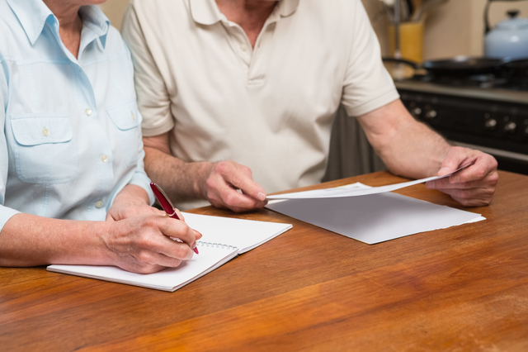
Please estimate the real-world length of the red pen at pixel (166, 204), taking its longest visible dimension. Answer in a sentence.
=> Lengthwise, the red pen at pixel (166, 204) comes in at around 0.12 m.
How far is the spiral notebook at pixel (202, 264) away from the document page at pixel (373, 215)? Answer in a sentence.
=> The 3D distance between the spiral notebook at pixel (202, 264) and the document page at pixel (373, 215) comes to 0.31 m.
Compute the depth of the document page at pixel (373, 215) in camera coordinates. Answer in a sentence.
=> The camera is separated from the document page at pixel (373, 215) by 1.26 m.
Please tell me how long the spiral notebook at pixel (202, 264) is. Answer in a sentence.
=> Tip to tip, the spiral notebook at pixel (202, 264) measures about 0.35 m.
What's the z-distance of the red pen at pixel (166, 204) from the camera? Answer in a sentence.
=> The depth of the red pen at pixel (166, 204) is 1.15 m.
